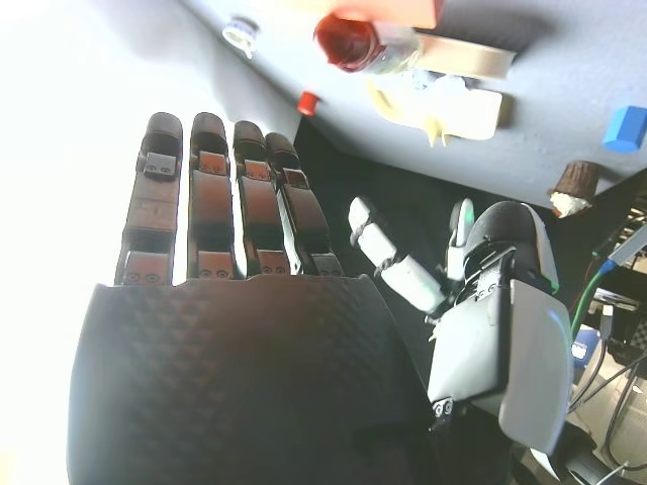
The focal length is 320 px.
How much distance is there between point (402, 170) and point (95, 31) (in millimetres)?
716

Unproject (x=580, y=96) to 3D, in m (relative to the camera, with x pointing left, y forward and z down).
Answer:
(-0.270, 0.326, -0.165)

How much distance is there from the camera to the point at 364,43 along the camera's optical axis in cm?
17.8

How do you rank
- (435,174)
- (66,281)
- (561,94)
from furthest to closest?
(435,174) > (66,281) > (561,94)

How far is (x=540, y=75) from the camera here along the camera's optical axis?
1.050 feet

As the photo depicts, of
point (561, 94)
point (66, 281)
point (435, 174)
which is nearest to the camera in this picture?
point (561, 94)

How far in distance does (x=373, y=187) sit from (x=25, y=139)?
0.75m

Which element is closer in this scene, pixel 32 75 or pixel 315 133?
pixel 32 75

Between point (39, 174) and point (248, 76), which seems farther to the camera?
point (248, 76)

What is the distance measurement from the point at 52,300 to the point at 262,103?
493 millimetres

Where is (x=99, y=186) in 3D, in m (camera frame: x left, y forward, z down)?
(0.338, 0.465, -0.097)

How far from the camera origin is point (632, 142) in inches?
12.07

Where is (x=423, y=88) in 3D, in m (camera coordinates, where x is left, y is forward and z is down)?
(-0.121, 0.397, -0.205)

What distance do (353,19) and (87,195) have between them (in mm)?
469

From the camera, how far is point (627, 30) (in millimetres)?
236

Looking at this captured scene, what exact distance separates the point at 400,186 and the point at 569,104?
1.812ft

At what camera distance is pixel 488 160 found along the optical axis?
594mm

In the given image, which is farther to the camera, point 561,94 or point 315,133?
point 315,133

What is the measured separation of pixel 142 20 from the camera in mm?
434

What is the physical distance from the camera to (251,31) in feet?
1.44

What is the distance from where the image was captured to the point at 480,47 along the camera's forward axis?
0.26 m

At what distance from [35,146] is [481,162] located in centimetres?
71.0

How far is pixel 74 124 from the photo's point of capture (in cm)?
41.9
